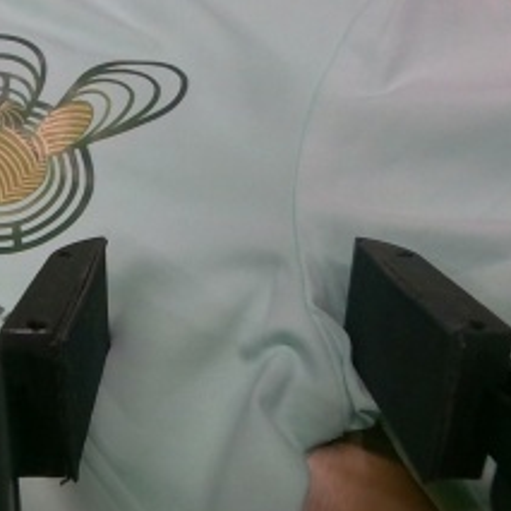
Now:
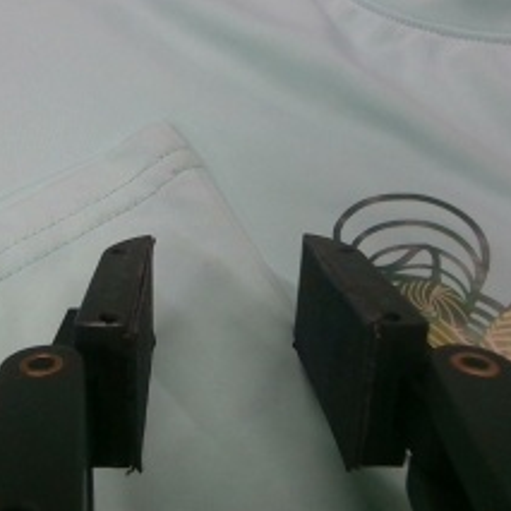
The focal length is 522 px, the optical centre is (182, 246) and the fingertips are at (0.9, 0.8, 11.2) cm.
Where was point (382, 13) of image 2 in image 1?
out of view
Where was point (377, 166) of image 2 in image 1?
out of view
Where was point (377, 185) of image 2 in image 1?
out of view
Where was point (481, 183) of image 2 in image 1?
[49, 22]
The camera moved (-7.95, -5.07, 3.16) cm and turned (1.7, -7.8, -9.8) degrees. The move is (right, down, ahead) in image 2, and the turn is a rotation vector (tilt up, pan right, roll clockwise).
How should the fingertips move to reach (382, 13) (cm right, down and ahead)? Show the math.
Same point in image 1: out of view, so can't triangulate
Estimated depth ≈ 15.7 cm
Right of the camera = (x - centre x) × depth / focal length = (382 - 182) × 15.7 / 522 = 6.0 cm
Down from the camera = (y - centre y) × depth / focal length = (13 - 246) × 15.7 / 522 = -7.0 cm
From the fingertips = (right, down, depth) - fingertips = (6.0, -7.0, 15.7) - (0.9, 0.8, 11.2) = (5.1, -7.8, 4.5) cm
Would closing now pinch that exact spot? no
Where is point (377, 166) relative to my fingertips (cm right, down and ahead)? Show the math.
Same point in image 1: out of view, so can't triangulate
Estimated depth ≈ 13.1 cm
Right of the camera = (x - centre x) × depth / focal length = (377 - 182) × 13.1 / 522 = 4.9 cm
Down from the camera = (y - centre y) × depth / focal length = (166 - 246) × 13.1 / 522 = -2.0 cm
From the fingertips = (right, down, depth) - fingertips = (4.9, -2.0, 13.1) - (0.9, 0.8, 11.2) = (4.0, -2.8, 1.9) cm
Would closing now pinch that exact spot? no
